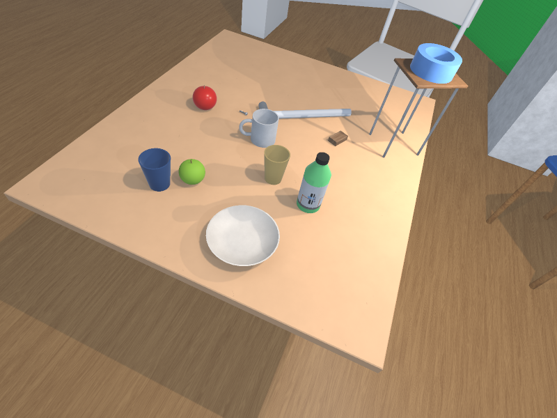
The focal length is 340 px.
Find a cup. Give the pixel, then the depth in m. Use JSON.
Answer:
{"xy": [276, 167], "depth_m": 0.858}

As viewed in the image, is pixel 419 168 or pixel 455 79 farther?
pixel 419 168

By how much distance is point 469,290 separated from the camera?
5.072 ft

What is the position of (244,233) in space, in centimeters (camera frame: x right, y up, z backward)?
(-8.0, -5.9, -80.3)

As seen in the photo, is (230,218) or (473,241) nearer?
(230,218)

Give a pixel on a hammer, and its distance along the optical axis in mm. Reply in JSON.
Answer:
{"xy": [309, 112], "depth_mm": 1112}

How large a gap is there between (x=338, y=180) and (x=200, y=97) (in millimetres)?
487

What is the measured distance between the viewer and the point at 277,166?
33.61 inches

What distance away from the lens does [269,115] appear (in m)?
1.00

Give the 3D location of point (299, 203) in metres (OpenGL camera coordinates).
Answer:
(0.054, 0.015, -0.866)

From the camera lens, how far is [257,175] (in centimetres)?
93.3

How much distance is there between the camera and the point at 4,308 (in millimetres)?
1232

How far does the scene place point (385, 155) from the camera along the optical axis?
1.05 meters

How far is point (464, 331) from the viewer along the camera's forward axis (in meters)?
1.41

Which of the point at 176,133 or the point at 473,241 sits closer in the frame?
the point at 176,133

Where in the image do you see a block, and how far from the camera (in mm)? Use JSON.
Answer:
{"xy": [338, 138], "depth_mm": 1057}

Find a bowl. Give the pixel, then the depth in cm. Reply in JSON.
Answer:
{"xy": [242, 235], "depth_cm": 79.9}

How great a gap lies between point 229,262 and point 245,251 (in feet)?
0.20

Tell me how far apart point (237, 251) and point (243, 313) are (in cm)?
65.2

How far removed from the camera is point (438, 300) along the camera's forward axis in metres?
1.49

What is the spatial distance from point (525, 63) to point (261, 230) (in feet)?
7.83
